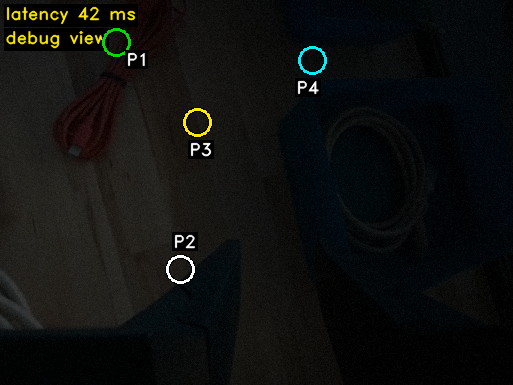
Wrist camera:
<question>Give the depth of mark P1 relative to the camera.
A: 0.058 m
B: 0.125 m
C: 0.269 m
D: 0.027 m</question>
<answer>C</answer>
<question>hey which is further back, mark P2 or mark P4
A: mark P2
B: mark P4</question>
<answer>B</answer>
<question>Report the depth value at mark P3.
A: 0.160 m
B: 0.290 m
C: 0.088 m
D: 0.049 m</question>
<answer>B</answer>
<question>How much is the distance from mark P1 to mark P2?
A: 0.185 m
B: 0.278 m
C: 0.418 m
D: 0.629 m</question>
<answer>A</answer>
